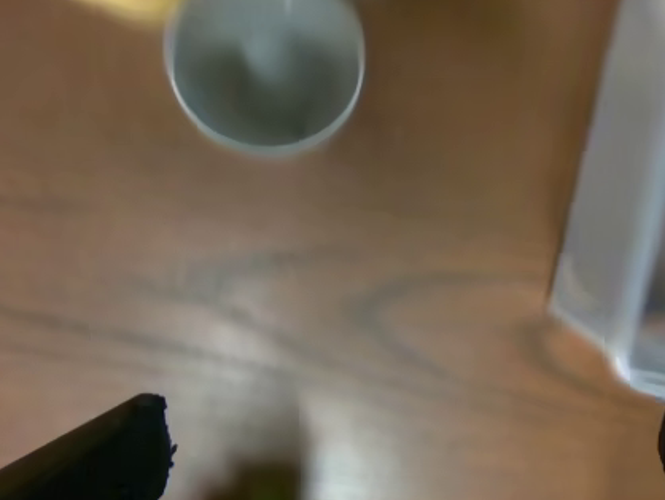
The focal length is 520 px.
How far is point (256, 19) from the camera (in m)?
0.255
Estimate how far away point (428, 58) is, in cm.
29.9
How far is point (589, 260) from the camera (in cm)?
33.6
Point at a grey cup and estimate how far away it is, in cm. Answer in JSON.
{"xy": [263, 70], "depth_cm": 28.2}
